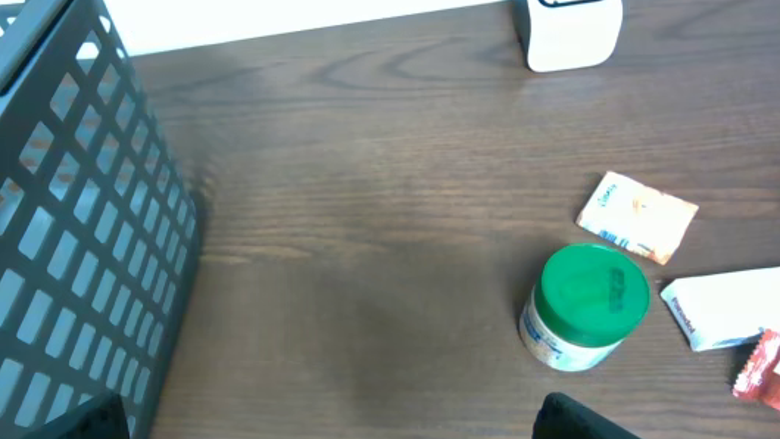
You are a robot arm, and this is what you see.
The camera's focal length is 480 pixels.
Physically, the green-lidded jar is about 9.4 centimetres in length.
